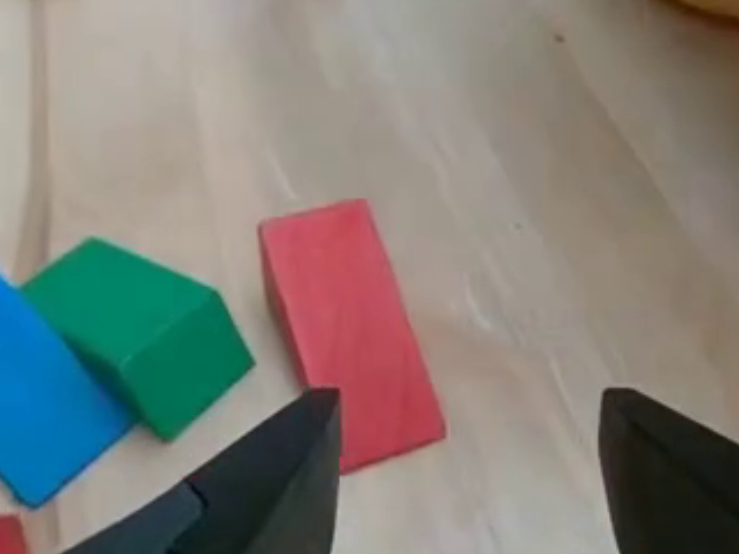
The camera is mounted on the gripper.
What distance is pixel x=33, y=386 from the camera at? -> about 6.9 inches
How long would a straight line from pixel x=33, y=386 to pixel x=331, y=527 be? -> about 4.2 inches
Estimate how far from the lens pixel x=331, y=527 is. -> about 3.8 inches
